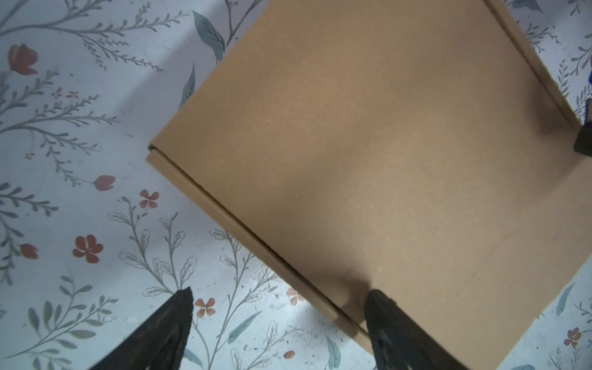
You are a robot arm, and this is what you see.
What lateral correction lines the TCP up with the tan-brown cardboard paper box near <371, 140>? right 41 mm
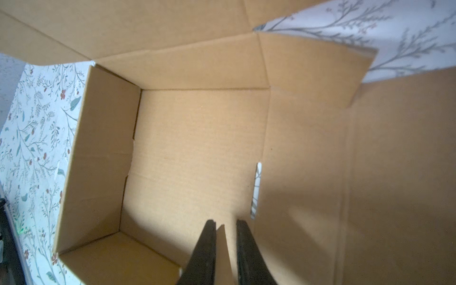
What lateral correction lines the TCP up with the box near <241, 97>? right 11 mm
